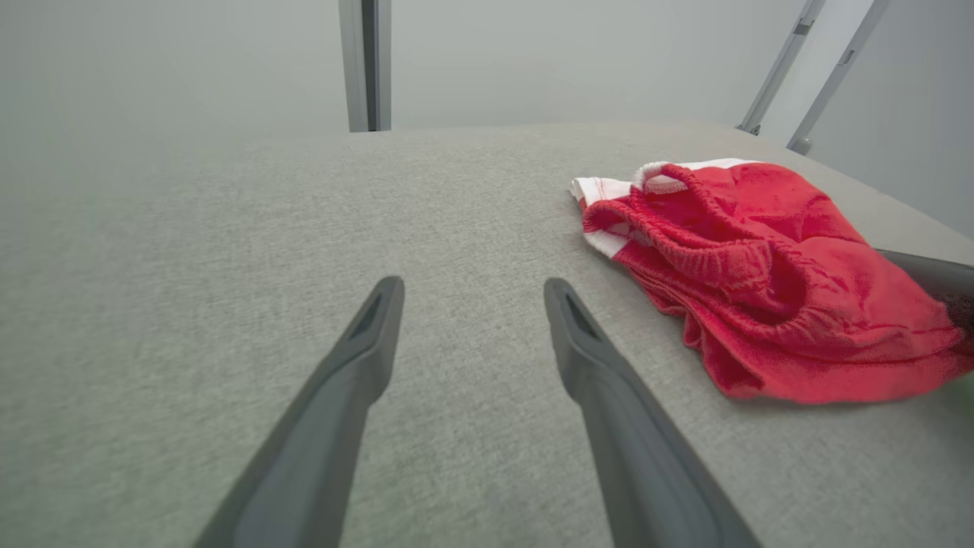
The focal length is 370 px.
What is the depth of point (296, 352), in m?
0.135
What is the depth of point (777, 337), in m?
0.151
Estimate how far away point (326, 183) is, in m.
0.226
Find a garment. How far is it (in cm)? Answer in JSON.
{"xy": [816, 328], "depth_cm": 14.9}
